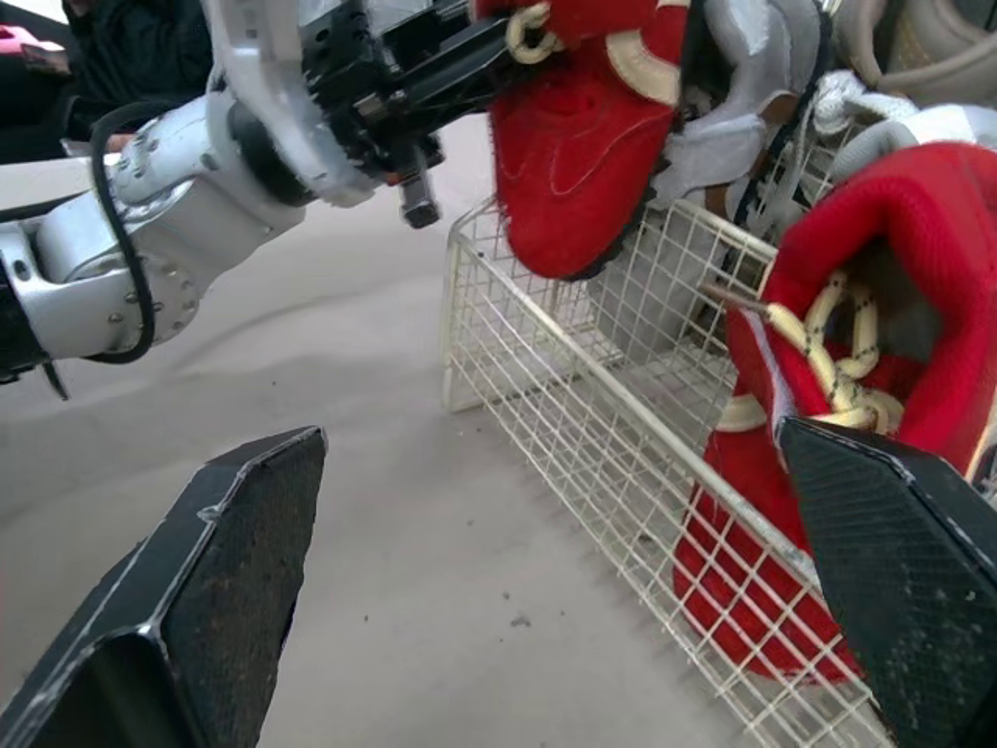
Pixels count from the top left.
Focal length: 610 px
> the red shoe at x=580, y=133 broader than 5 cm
Yep
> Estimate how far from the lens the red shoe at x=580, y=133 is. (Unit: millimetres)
Approximately 199 mm
